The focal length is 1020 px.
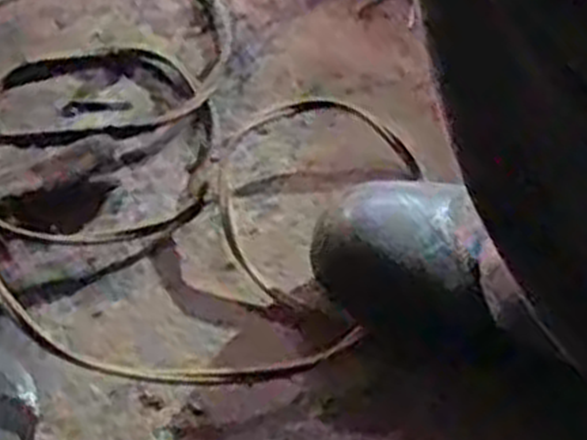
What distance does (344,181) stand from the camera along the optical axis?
25.76 inches

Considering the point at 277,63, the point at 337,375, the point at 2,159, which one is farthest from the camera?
the point at 277,63

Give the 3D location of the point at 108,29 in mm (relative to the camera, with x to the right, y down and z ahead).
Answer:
(-132, -136, 736)

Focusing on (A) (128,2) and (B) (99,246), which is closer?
(B) (99,246)

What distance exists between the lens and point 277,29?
742mm

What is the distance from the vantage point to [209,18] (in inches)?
29.22

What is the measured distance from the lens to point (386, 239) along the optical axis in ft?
1.870

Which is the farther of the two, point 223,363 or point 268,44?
point 268,44

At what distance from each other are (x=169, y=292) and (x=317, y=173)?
125 millimetres

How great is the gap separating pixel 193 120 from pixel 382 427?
24.2cm

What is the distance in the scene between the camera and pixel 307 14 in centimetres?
74.8

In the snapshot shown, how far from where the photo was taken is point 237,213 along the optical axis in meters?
0.646

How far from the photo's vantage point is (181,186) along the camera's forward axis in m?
0.653

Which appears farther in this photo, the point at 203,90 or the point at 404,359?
the point at 203,90

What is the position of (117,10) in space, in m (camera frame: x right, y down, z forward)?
(-0.128, -0.152, 0.748)

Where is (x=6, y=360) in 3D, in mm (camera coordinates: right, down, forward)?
(-160, 78, 579)

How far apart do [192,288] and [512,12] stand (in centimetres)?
32.3

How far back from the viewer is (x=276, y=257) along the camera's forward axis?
627mm

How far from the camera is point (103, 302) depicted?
611 mm

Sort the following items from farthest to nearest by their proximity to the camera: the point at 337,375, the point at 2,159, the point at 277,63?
the point at 277,63, the point at 2,159, the point at 337,375

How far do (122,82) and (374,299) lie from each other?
24.4cm

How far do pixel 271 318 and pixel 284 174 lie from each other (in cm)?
10.7

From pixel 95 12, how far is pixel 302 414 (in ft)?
1.129
